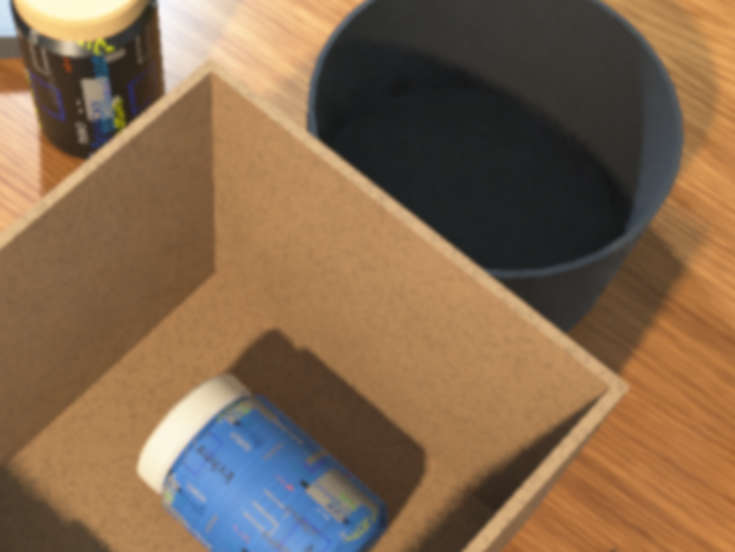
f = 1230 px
lens-to-point at column 448, row 119 distance (inches) ... 27
the pot at column 497, row 95 distance from lens (inches) ... 27
the point at column 68, row 197 camera depth (inches) ... 18
camera depth of the point at column 474, row 5 (inches) ... 25
the point at column 362, row 387 vs the point at column 52, row 319 nearer ... point at column 52, row 319
